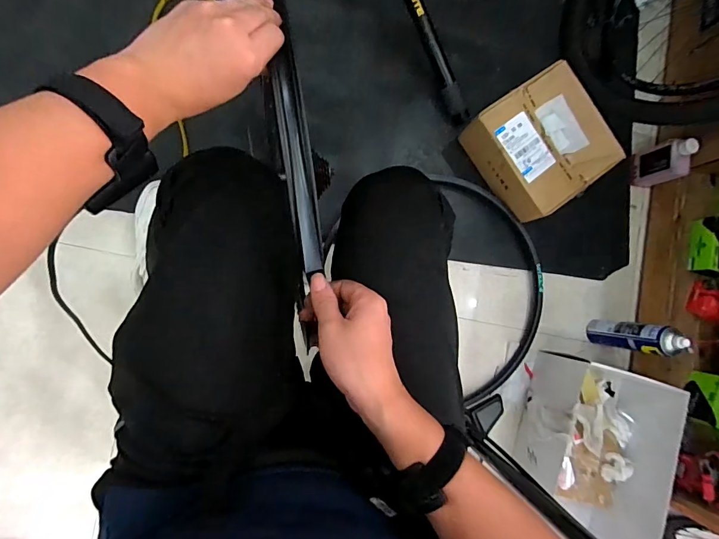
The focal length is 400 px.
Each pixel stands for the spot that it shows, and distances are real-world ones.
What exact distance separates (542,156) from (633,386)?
2.059ft

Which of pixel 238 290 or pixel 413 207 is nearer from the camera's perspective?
pixel 238 290

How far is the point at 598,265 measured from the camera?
1066 mm

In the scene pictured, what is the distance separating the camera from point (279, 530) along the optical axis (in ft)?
0.948

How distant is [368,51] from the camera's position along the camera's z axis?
3.105ft

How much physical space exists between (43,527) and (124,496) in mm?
777

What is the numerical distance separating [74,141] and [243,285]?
19.3 cm

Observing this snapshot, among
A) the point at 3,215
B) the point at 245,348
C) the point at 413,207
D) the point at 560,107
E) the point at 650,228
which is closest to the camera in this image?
the point at 3,215

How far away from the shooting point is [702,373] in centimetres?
93.9

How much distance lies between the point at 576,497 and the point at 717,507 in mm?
270

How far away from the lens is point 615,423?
104.6cm

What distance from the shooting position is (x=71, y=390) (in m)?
0.864

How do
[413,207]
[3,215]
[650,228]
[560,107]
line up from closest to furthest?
1. [3,215]
2. [413,207]
3. [560,107]
4. [650,228]

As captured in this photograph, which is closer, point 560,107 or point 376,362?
point 376,362

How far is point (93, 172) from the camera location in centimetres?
27.0

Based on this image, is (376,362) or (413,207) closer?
(376,362)

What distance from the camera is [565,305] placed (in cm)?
107.9

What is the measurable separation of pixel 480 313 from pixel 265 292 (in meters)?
0.737

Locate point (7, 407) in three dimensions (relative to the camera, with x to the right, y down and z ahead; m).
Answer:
(-0.713, 0.280, 0.808)

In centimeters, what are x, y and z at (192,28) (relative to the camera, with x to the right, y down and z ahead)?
(-12.9, -18.7, 31.0)

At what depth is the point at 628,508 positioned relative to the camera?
99.8 cm

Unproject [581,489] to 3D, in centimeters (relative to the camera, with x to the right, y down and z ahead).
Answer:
(54.6, 54.2, 98.3)

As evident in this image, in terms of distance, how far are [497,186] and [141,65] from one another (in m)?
0.837
